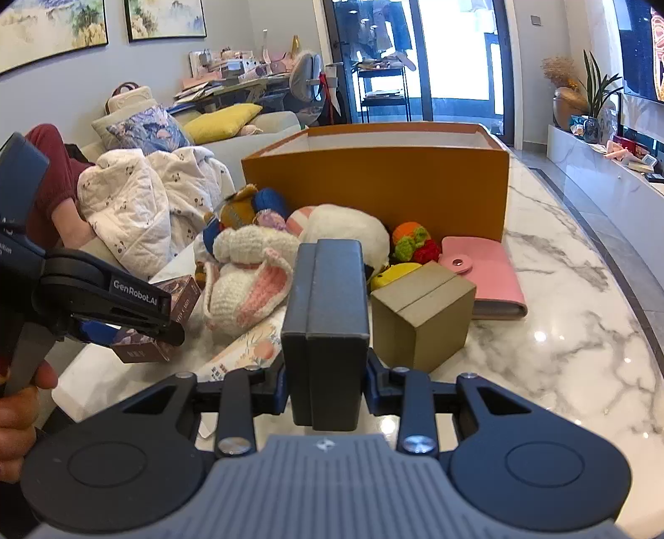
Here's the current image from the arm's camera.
In camera coordinates, the point at x=133, y=378 has a depth of 0.8 feet.
In camera coordinates, the point at x=327, y=318 has a depth of 0.3 feet.
In camera coordinates, the point at x=520, y=76 has a depth of 6.5 feet.
In camera coordinates, the point at x=262, y=58 has a depth of 7.6 feet.
In camera coordinates, the point at x=595, y=289 has a depth of 0.8 feet.
In camera coordinates, the point at x=524, y=117 has a depth of 7.2 feet.
The point at x=232, y=57 lies at roughly 6.8 feet from the camera.
